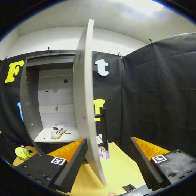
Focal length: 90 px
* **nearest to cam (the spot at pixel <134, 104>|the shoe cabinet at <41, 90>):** the shoe cabinet at <41, 90>
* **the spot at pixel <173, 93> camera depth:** 59.1 cm
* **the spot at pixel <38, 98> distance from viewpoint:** 67.5 cm
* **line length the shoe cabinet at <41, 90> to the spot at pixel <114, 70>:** 100.5 cm
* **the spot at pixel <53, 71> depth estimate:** 73.6 cm
